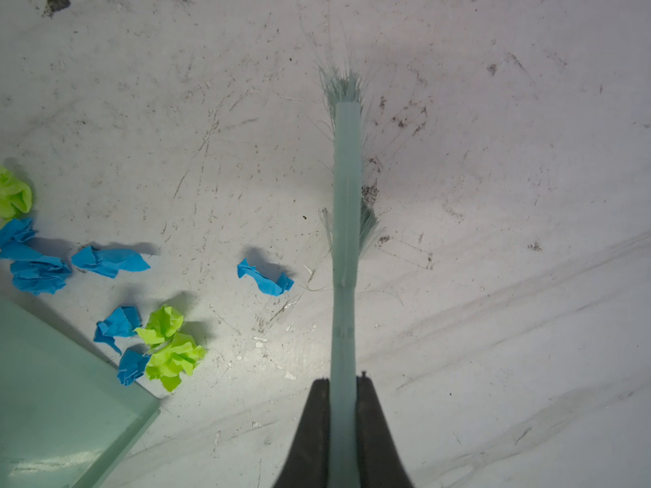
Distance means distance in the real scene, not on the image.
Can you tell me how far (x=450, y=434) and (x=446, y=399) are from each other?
0.108 feet

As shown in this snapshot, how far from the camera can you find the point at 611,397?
0.257 metres

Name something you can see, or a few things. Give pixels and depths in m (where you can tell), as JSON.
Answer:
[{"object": "paper scraps", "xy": [169, 351], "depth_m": 0.211}, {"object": "slim brush", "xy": [346, 190]}]

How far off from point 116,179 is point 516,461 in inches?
16.30

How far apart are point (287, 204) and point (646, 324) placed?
357mm

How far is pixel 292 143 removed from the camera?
0.689 ft

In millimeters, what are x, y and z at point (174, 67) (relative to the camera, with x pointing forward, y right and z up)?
(199, -107, 118)

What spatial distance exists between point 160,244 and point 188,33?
0.471ft

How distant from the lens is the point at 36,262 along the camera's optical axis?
0.651ft

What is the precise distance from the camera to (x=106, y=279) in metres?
0.214

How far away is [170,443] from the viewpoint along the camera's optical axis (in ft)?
0.761

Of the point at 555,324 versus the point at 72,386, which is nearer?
the point at 72,386

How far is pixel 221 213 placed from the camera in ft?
0.699

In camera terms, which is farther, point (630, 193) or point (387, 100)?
point (630, 193)

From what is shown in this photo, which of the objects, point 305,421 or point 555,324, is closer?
point 305,421

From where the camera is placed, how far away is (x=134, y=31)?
0.194 meters

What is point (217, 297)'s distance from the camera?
8.68 inches

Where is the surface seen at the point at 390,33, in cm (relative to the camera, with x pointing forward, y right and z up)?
(20.4, 5.1, 15.1)
